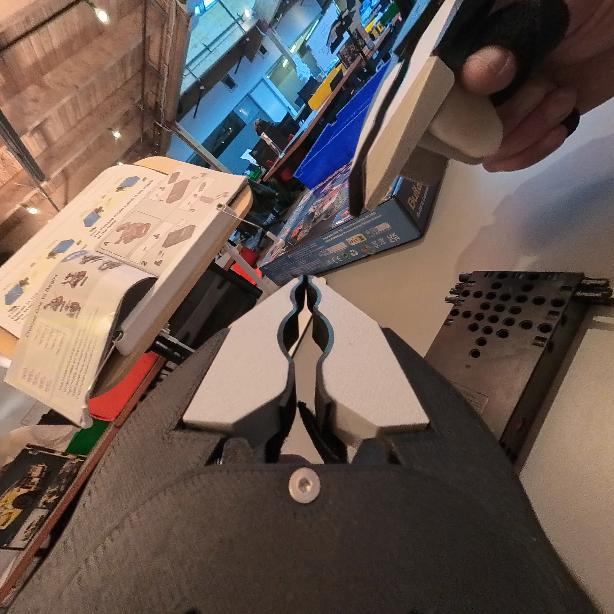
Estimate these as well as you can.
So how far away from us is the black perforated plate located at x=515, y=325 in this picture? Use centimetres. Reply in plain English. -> Looking through the camera, the black perforated plate located at x=515, y=325 is about 14.4 centimeters away.
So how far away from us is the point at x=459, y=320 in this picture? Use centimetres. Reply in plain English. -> Looking through the camera, the point at x=459, y=320 is about 16.9 centimeters away.
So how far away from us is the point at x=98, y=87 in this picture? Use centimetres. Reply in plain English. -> Looking through the camera, the point at x=98, y=87 is about 416.2 centimeters away.
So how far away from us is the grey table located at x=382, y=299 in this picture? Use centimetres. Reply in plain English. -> Looking through the camera, the grey table located at x=382, y=299 is about 27.7 centimeters away.
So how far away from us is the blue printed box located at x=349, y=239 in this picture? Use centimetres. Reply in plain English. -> Looking through the camera, the blue printed box located at x=349, y=239 is about 33.5 centimeters away.
